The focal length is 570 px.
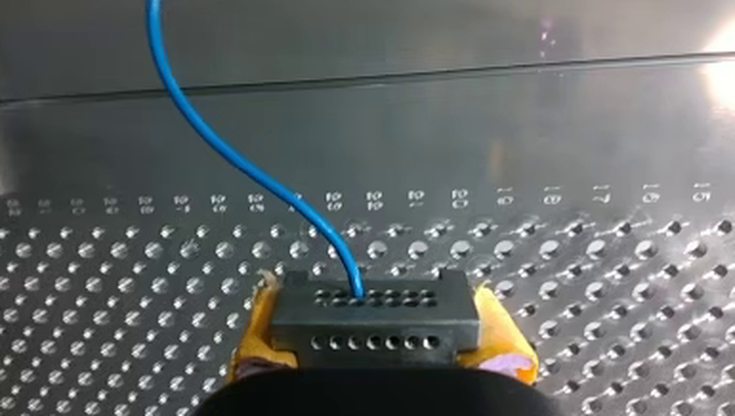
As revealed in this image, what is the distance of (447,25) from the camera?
245 millimetres

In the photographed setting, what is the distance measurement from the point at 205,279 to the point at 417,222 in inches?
4.61

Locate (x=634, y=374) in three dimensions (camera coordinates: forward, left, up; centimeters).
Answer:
(26.9, -12.5, -7.8)

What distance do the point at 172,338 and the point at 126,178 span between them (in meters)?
0.09

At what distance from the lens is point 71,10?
27.6cm

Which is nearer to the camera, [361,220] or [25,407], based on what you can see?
[361,220]

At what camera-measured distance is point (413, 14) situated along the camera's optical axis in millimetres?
246

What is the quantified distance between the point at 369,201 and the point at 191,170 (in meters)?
0.09

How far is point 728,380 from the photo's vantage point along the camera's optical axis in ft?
0.86

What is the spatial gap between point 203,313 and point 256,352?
21.3 centimetres

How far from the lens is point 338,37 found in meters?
0.26

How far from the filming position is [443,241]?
0.885 feet

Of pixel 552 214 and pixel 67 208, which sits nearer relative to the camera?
pixel 552 214

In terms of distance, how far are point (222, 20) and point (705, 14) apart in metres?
0.20

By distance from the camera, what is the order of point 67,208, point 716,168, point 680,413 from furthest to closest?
point 67,208 → point 680,413 → point 716,168

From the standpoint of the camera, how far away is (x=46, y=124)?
0.29 m

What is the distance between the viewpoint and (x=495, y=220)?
26.2cm

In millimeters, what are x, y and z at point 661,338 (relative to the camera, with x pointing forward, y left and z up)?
(262, -134, -60)

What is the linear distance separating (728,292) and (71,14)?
1.066 feet

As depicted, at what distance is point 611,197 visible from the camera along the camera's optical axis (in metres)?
0.25

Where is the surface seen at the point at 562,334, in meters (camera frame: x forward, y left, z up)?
(0.271, -0.092, -0.060)

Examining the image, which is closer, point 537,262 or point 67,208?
point 537,262

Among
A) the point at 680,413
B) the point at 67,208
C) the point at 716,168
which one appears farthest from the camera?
the point at 67,208
